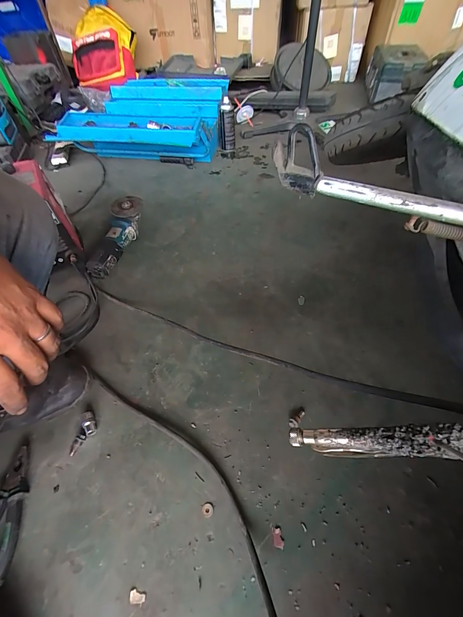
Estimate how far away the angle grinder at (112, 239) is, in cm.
79.7
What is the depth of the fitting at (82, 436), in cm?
49.7
